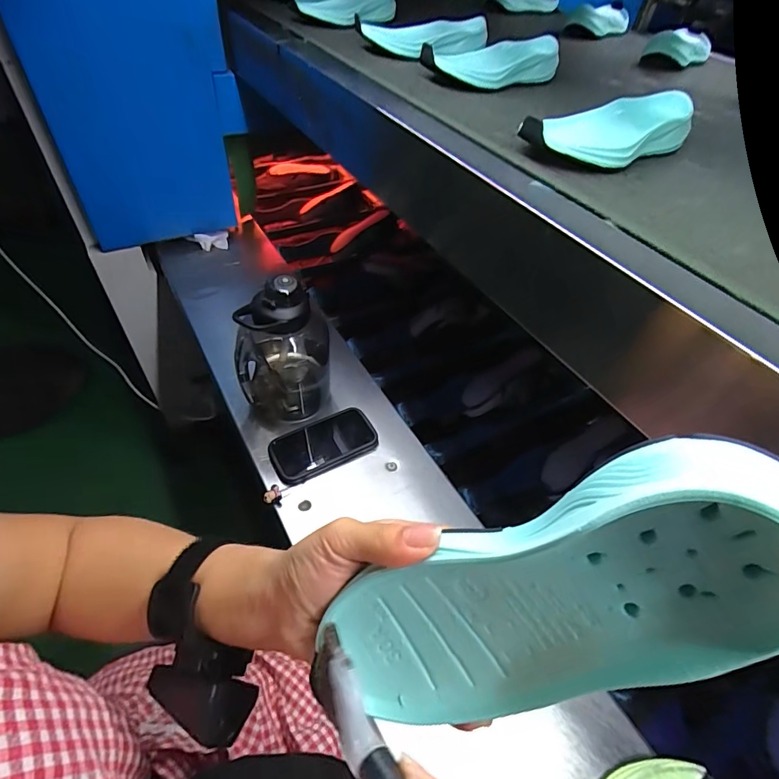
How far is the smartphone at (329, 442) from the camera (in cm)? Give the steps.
Opposite edges: (273, 469), (372, 425)
Real size parallel to the image plane ≈ 16.4 cm
Apparent size = √((372 - 273)² + (469 - 425)²) = 108 px
Focal length ≈ 450 px
Depth = focal length · real size / apparent size = 450 · 16.4 / 108 = 68.3 cm
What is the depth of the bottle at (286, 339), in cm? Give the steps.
Opposite edges: (280, 273), (287, 422)
Real size parallel to the image plane ≈ 22.0 cm
Apparent size = √((287 - 280)² + (422 - 273)²) = 149 px
Depth = focal length · real size / apparent size = 450 · 22.0 / 149 = 66.4 cm
